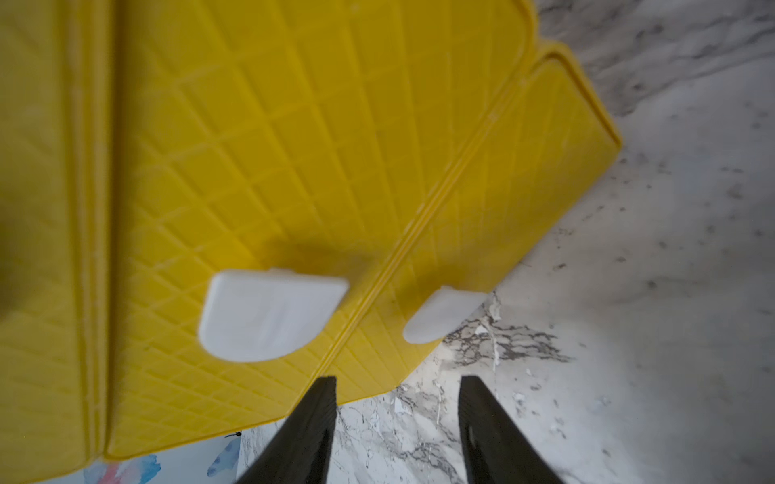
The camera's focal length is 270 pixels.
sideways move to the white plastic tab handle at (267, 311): left 3.3 centimetres
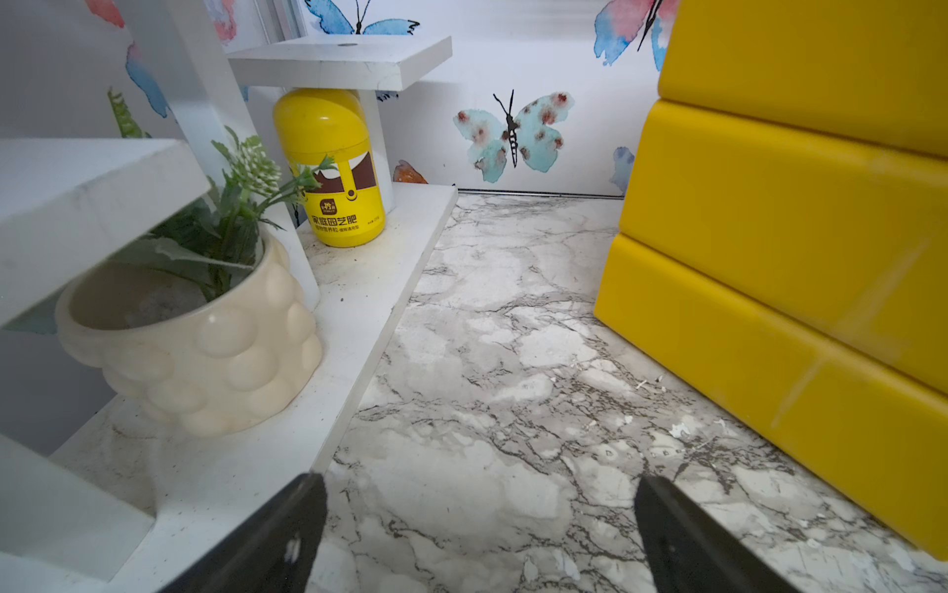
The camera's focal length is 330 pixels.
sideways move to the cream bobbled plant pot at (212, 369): left 13.3 centimetres
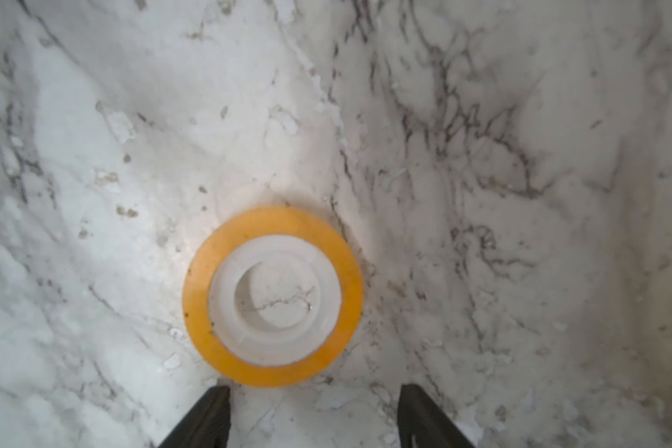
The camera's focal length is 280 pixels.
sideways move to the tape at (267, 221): left 1.3 centimetres
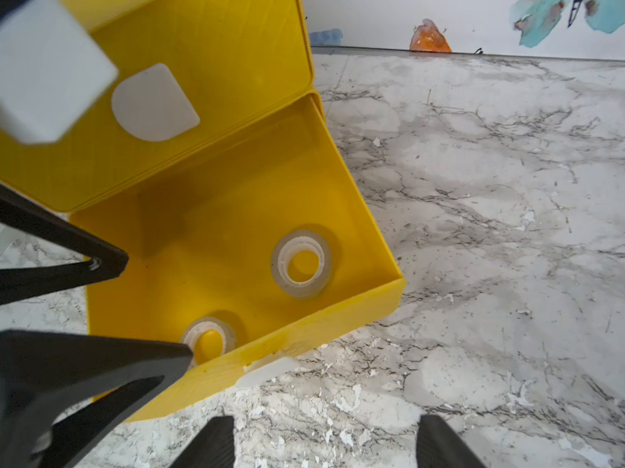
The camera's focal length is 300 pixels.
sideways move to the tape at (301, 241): left 1.3 centimetres
